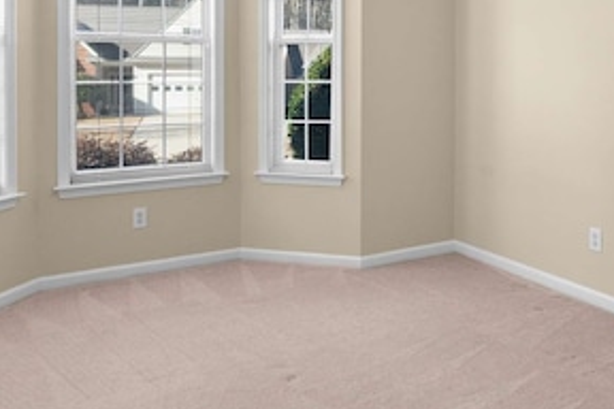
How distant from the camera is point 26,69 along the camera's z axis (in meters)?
4.22

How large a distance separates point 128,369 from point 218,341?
459mm

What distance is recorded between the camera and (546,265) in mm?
4369

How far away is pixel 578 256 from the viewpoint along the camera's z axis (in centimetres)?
411

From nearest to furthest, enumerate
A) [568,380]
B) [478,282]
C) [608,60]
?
[568,380] → [608,60] → [478,282]

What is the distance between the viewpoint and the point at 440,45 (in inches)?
193

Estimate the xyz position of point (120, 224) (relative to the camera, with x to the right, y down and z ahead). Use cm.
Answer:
(-116, 11, 472)

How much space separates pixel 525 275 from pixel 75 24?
10.5 ft

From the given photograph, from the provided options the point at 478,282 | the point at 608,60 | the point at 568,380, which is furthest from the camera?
the point at 478,282

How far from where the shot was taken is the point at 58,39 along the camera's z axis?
4340mm

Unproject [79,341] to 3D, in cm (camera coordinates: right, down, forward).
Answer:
(-109, 65, 374)

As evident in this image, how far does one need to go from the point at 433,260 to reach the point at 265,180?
128 cm

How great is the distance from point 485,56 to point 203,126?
6.43ft

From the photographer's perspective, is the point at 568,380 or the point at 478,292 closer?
the point at 568,380

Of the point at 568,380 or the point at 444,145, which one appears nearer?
the point at 568,380

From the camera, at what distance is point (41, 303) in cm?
433

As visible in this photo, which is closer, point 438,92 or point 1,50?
point 1,50

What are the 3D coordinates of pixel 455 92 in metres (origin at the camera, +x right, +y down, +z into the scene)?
(1.06, -0.80, 5.01)

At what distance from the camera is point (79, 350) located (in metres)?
3.63

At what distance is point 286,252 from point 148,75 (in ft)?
4.91

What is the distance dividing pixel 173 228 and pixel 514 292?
7.26 ft

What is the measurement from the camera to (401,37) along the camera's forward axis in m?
4.75

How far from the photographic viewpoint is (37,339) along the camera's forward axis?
378 cm
